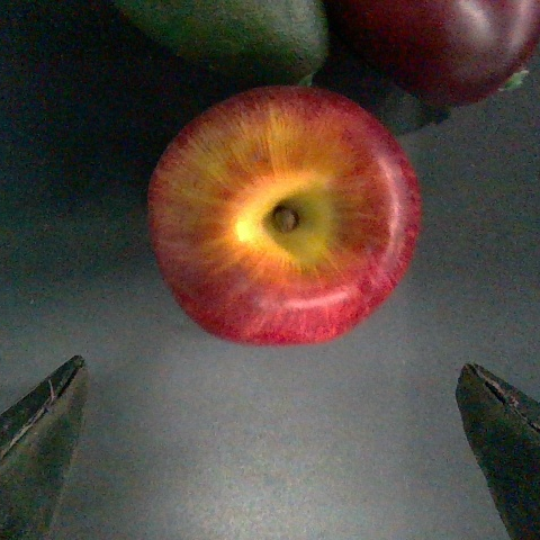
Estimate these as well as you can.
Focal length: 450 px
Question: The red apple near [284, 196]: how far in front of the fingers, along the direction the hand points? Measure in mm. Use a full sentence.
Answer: In the pointing direction, the distance still to close between the jaws and the red apple near [284, 196] is 31mm.

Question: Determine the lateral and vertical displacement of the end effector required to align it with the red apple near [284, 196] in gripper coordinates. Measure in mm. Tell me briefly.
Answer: Move the gripper 4mm right and 31mm up.

